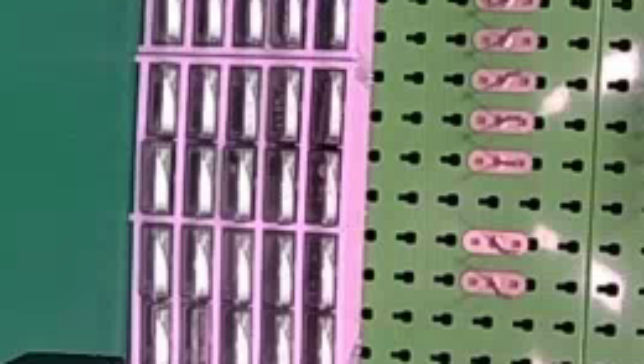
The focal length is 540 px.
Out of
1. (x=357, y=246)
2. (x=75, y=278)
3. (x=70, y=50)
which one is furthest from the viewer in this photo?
(x=357, y=246)

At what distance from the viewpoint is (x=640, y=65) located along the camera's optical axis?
1.957ft

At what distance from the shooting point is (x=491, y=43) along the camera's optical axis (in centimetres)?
63.1

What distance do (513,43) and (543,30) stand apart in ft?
0.128

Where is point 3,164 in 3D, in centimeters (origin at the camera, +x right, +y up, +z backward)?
(-23.6, 1.4, -42.9)

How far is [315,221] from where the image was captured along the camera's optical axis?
0.534 metres

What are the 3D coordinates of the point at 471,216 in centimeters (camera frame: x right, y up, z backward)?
(18.6, -4.3, -64.7)

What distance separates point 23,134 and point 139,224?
0.156 metres

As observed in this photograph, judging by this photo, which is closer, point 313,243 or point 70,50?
point 70,50

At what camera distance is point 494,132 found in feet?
2.085

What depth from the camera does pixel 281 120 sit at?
528 mm

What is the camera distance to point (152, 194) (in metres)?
0.559

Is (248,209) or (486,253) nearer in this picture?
(248,209)

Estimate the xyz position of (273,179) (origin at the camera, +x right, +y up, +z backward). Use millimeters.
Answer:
(-45, 3, -536)

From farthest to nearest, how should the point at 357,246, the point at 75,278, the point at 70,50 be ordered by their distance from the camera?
the point at 357,246, the point at 75,278, the point at 70,50

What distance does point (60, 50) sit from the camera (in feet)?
1.529

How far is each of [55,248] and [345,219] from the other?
25.7 cm

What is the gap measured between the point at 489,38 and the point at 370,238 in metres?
0.293

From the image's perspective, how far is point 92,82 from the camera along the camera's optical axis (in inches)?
19.90

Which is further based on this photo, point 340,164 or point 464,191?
point 464,191

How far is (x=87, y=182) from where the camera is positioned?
20.18 inches

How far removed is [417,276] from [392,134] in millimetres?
179

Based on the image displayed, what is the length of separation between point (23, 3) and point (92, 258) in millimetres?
232
